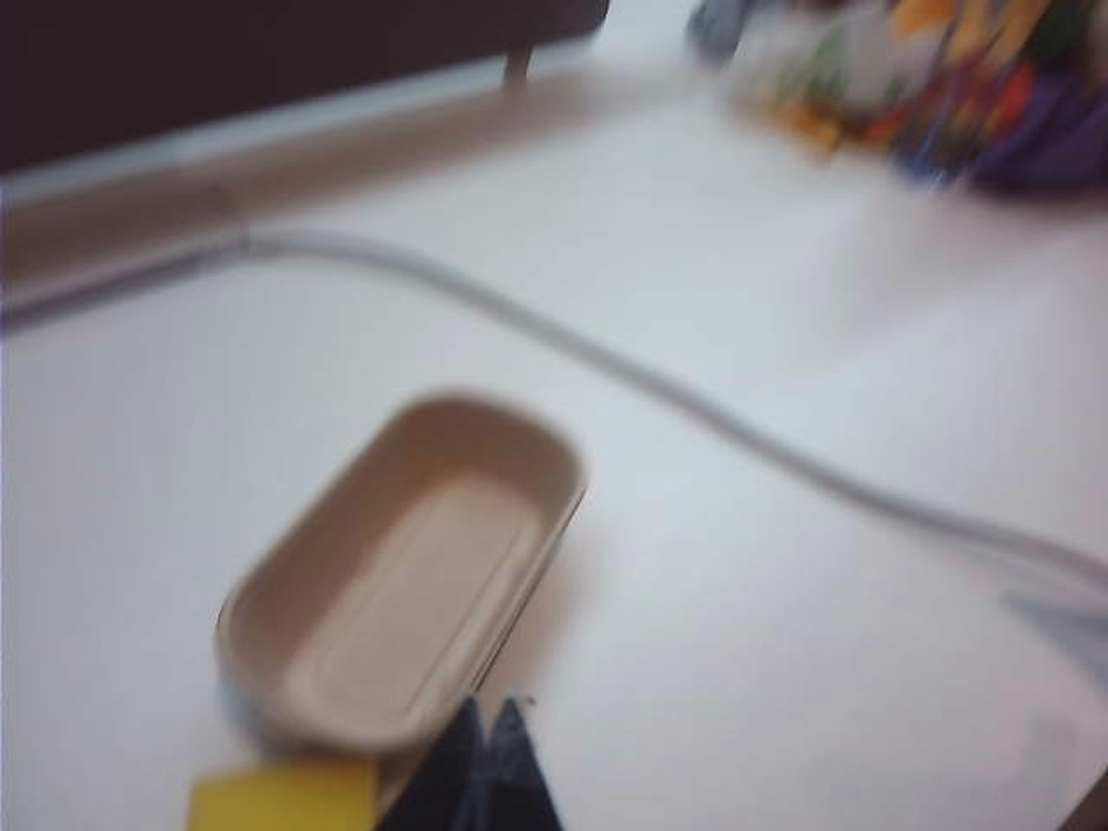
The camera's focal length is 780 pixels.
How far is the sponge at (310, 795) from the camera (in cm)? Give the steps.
Real span ≈ 7.0 cm
Endpoints: (191, 795), (378, 795)
Span in the image = 378 - 191 = 187 px
Depth = focal length × real span / span in the image = 780 × 7.0 / 187 = 29.2 cm
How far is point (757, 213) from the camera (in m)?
0.662
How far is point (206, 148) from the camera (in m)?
0.644
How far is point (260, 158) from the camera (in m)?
0.642
